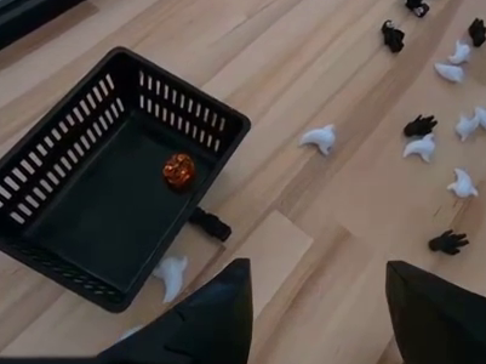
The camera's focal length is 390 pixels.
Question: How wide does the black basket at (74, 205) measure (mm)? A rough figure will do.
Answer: ~110 mm

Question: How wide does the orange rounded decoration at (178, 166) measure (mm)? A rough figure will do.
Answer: ~26 mm

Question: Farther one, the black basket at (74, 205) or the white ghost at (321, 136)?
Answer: the white ghost

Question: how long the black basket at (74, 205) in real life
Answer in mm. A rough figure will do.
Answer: ~158 mm

